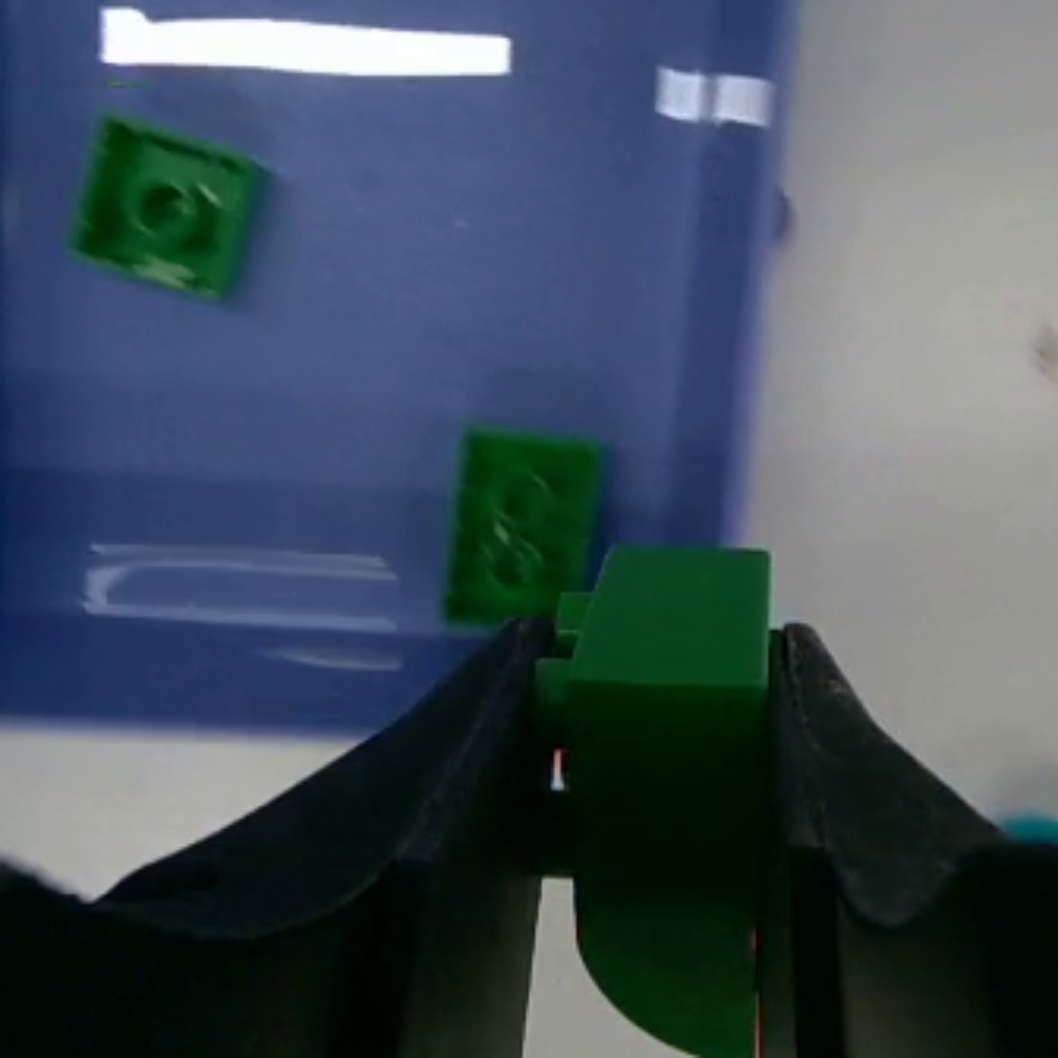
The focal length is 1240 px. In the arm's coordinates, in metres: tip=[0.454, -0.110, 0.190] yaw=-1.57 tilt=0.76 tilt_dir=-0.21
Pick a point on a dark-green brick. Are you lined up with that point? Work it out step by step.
Dark-green brick: at (672, 839)
Where the gripper would land if it went straight down: (640, 650)
Gap right in the picture ≈ -0.002 m
Gap up in the picture ≈ -0.011 m
Picture right, in the arm's axes = (cos(yaw), sin(yaw)) = (cos(-1.57), sin(-1.57)) = (0.001, -1.000)
Picture up, in the arm's axes = (-sin(yaw), cos(yaw)) = (1.000, 0.001)
Move = gap right × picture right + gap up × picture up = -0.002 × (0.001, -1.000) + (-0.011) × (1.000, 0.001) = (-0.011, 0.002) m
Goal = tip + move = (0.454, -0.110) + (-0.011, 0.002) = (0.443, -0.108) m
Distance to move = √((-0.011)² + 0.002²) = 0.011 m
Lined up (within 0.02 m)? 0.011 < 0.02, so yes
